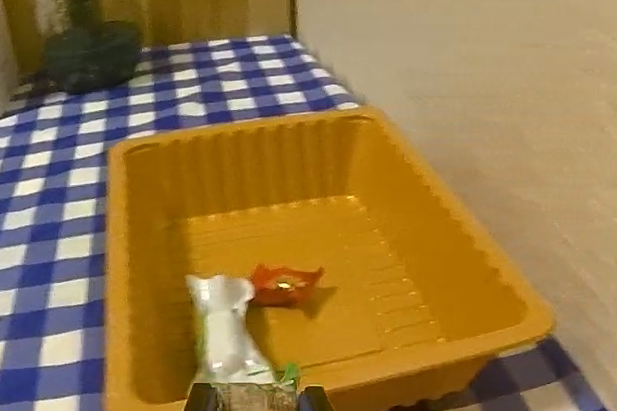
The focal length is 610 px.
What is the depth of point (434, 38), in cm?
45.5
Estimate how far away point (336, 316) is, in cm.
38.2
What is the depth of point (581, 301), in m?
0.326
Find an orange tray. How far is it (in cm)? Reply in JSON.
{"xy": [415, 299], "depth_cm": 38.7}
